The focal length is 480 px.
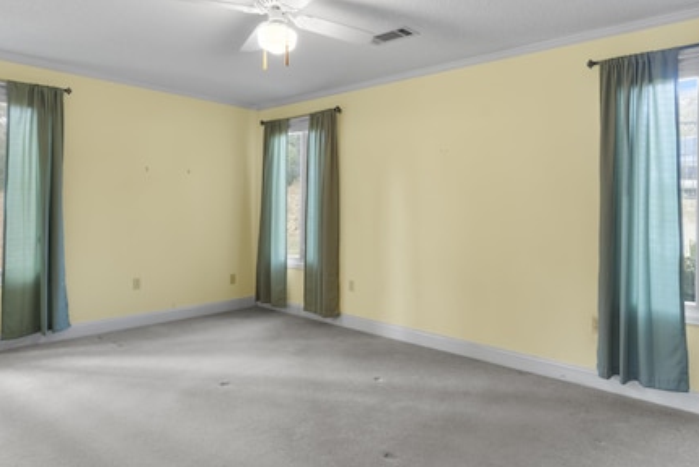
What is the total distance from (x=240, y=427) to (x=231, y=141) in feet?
12.5

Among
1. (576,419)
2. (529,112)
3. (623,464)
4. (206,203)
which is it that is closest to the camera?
(623,464)

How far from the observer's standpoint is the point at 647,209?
3.06 m

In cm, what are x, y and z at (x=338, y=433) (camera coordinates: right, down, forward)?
(-6, 112, 277)

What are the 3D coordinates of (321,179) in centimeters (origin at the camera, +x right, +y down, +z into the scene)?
(-29, -59, 510)

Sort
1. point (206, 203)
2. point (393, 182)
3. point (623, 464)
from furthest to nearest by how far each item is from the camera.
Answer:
point (206, 203)
point (393, 182)
point (623, 464)

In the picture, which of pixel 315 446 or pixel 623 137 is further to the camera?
pixel 623 137

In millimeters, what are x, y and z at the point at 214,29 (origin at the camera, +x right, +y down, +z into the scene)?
(-953, -1449, 3326)

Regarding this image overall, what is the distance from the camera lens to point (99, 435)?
2734 millimetres

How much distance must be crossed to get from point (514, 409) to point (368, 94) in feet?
10.4

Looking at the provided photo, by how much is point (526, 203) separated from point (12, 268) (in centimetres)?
433

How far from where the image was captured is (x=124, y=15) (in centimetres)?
310

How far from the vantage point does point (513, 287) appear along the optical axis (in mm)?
3829

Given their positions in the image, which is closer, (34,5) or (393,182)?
(34,5)

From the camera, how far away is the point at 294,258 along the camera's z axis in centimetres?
566

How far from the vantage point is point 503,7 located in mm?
2906

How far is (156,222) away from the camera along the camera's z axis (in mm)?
5192

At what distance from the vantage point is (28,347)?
4.30m

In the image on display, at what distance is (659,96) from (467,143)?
4.77 feet

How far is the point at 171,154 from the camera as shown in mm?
5251

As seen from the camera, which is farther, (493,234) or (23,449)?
(493,234)

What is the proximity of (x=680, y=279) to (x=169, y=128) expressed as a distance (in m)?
4.83

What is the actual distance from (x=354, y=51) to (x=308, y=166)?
5.56 ft
